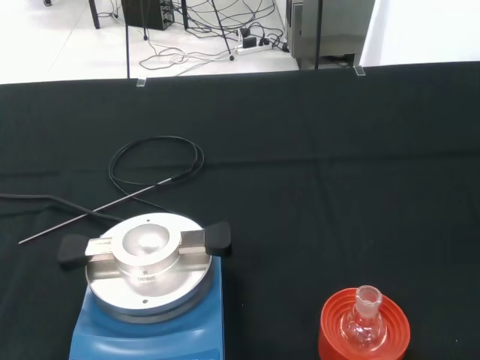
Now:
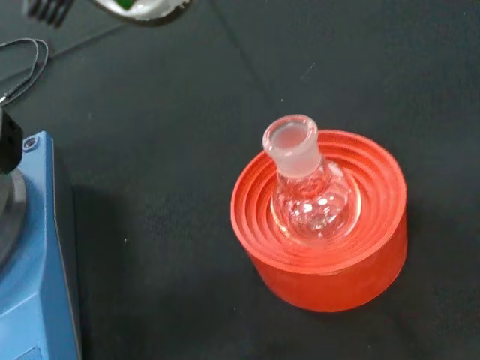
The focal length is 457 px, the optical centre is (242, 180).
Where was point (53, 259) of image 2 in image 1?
[221, 304]
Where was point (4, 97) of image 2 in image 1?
[170, 179]
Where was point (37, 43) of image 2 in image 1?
[195, 148]
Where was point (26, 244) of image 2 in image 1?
[211, 291]
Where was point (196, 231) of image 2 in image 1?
[285, 315]
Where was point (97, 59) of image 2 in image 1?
[236, 178]
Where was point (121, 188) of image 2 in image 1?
[243, 272]
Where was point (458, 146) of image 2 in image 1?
[439, 325]
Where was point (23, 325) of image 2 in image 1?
[210, 334]
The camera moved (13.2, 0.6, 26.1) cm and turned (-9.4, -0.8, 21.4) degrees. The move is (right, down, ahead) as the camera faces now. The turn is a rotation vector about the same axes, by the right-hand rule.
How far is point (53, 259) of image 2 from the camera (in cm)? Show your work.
Same point in image 1: (221, 304)
Lens distortion: small
Without the rotation = (221, 304) rotated by (9.4, 0.8, -21.4) degrees = (259, 226)
Parallax in x = 259 - 53 = 206 px
Pixels from centre = 259 - 242 = 17 px
Depth = (focal length * move right - pixels from centre * move ahead) / parallax = (457 * 13.2 - 17 * 26.1) / 206 = (6032.4 - 443.7) / 206 = 5588.7 / 206 = 27.1 cm
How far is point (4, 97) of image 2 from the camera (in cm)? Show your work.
Same point in image 1: (170, 179)
Lens distortion: small
Without the rotation = (170, 179) rotated by (9.4, 0.8, -21.4) degrees = (166, 131)
Parallax in x = 166 - 4 = 162 px
Pixels from centre = 166 - 242 = -76 px
Depth = (focal length * move right - pixels from centre * move ahead) / parallax = (457 * 13.2 - (-76) * 26.1) / 162 = (6032.4 - (-1983.6)) / 162 = 8016 / 162 = 49.5 cm
